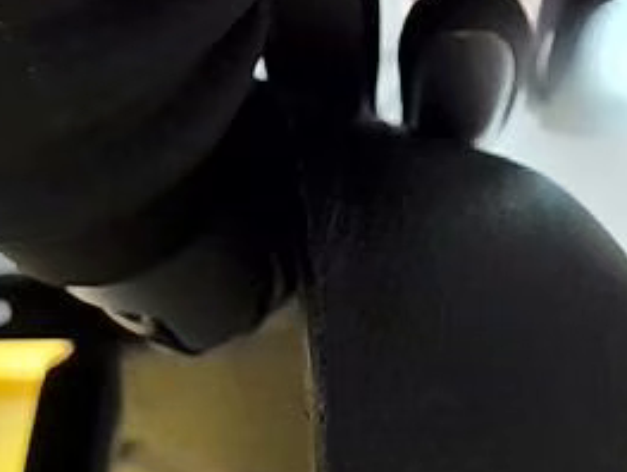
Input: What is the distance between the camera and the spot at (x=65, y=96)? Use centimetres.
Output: 6.5 centimetres, roughly.
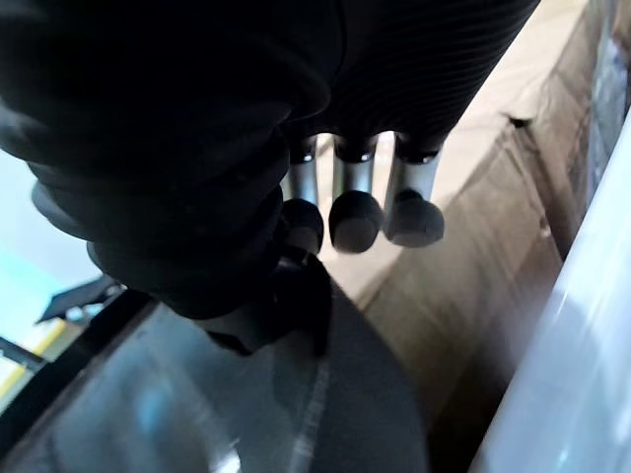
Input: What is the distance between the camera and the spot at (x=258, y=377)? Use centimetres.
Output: 13.0 centimetres, roughly.
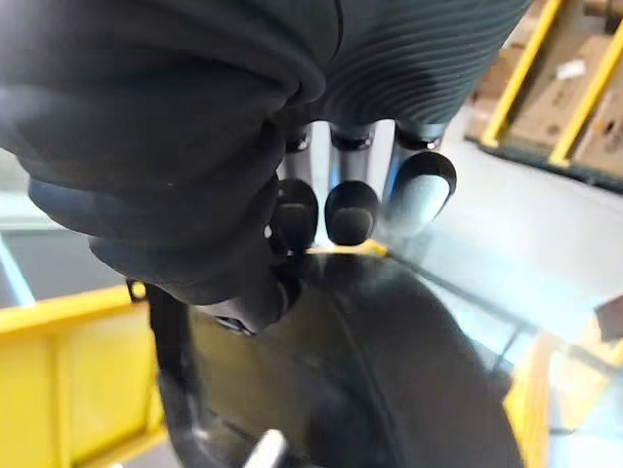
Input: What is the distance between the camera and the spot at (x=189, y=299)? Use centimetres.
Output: 8.5 centimetres, roughly.
